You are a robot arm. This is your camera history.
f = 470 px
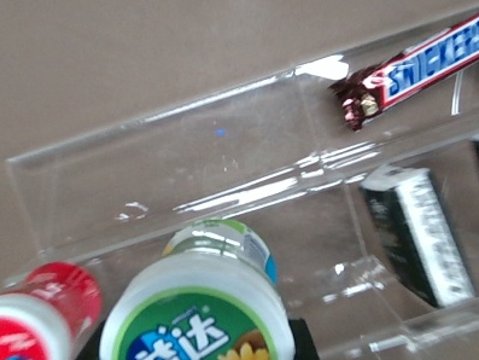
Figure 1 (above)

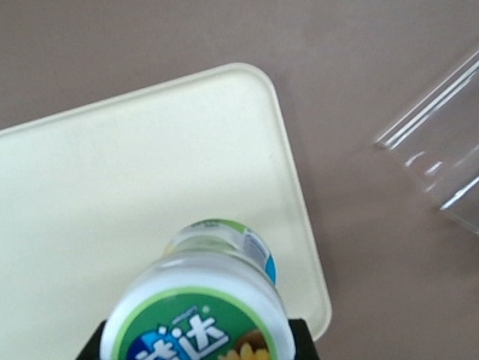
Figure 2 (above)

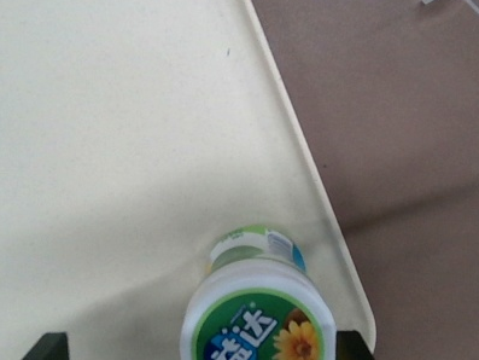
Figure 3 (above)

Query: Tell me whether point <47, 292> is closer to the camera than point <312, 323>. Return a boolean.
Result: False
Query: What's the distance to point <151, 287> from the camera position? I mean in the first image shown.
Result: 123 millimetres.
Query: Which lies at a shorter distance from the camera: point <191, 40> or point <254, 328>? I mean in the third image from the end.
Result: Point <254, 328>.
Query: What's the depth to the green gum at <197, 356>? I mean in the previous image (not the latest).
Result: 122 millimetres.
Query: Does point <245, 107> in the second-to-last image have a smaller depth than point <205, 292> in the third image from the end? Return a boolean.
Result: False
